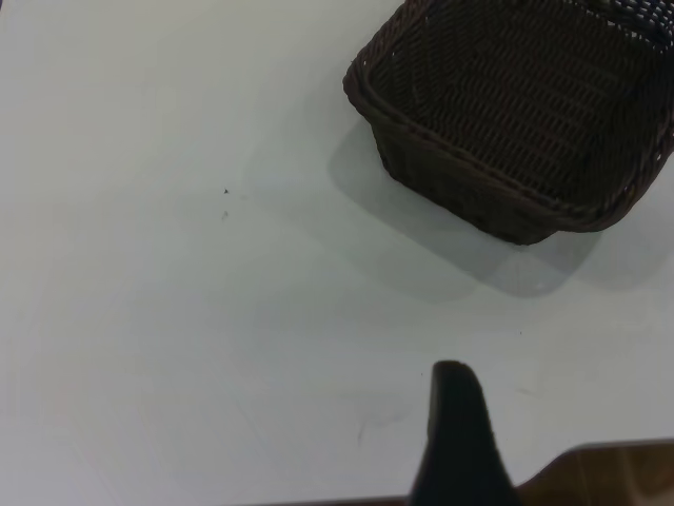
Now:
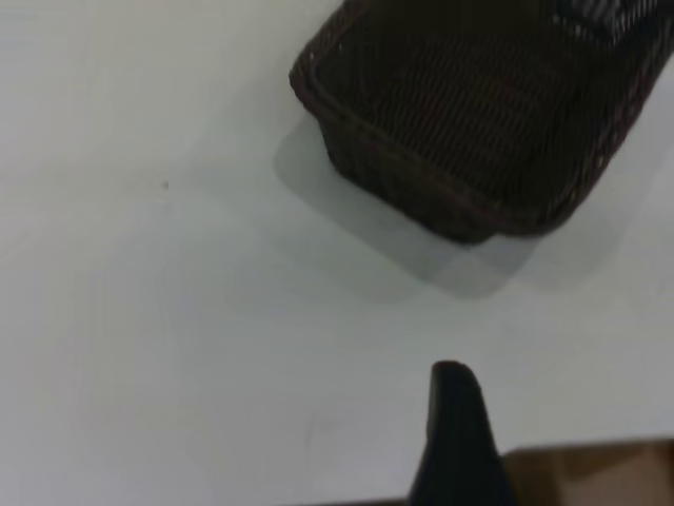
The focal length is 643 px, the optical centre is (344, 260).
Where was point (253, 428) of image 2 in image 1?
[309, 424]
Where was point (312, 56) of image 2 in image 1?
[365, 63]
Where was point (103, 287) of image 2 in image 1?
[168, 288]
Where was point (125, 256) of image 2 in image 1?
[188, 259]
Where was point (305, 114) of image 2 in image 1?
[359, 119]
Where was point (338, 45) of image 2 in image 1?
[391, 51]
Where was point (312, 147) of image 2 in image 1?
[366, 153]
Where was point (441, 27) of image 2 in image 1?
[493, 35]
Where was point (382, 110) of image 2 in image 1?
[435, 116]
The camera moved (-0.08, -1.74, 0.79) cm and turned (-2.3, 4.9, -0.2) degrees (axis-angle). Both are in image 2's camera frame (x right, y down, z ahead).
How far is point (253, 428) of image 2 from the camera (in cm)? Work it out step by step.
Same point in image 1: (309, 424)
Lens distortion: small
Without the rotation = (309, 424) rotated by (2.3, -4.9, 0.2) degrees = (254, 398)
Parallax in y = 398 − 428 = -30 px
Pixels from centre = 398 − 260 = 138 px
Depth = (focal length × move down − pixels from centre × move ahead) / parallax = (643 × (-1.74) − 138 × 0.79) / (-30) = (-1118.82 − 109.02) / (-30) = -1227.84 / (-30) = 40.9 cm
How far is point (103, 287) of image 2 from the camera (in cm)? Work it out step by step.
Same point in image 1: (168, 288)
Lens distortion: small
Without the rotation = (168, 288) rotated by (2.3, -4.9, 0.2) degrees = (107, 262)
Parallax in y = 262 − 287 = -25 px
Pixels from centre = 262 − 260 = 2 px
Depth = (focal length × move down − pixels from centre × move ahead) / parallax = (643 × (-1.74) − 2 × 0.79) / (-25) = (-1118.82 − 1.58) / (-25) = -1120.4 / (-25) = 44.8 cm
